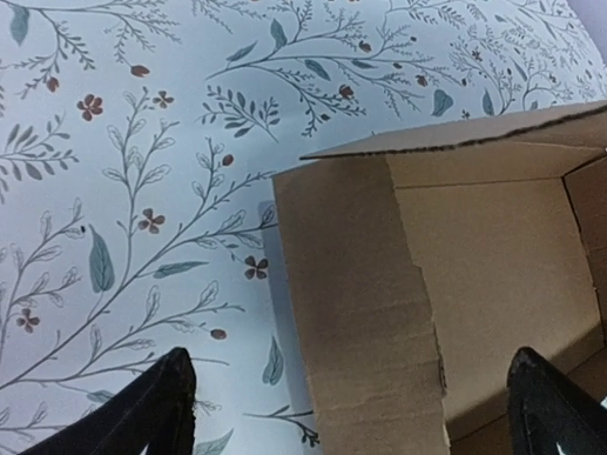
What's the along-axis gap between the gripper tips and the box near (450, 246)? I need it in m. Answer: 0.164 m
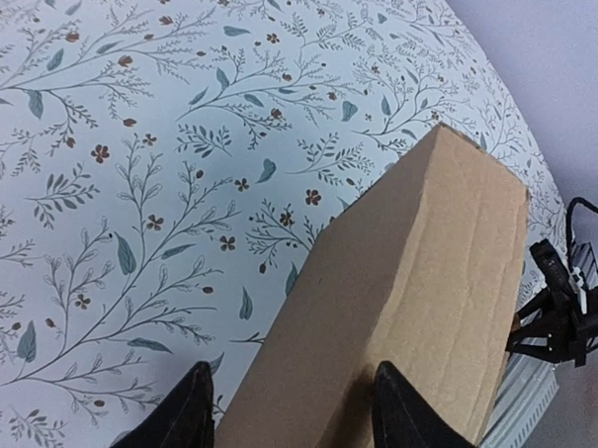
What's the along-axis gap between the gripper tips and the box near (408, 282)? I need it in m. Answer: 0.033 m
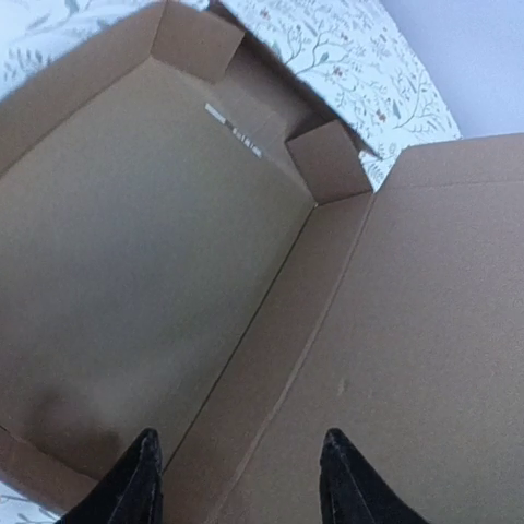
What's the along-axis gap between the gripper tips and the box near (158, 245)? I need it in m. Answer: 0.145 m
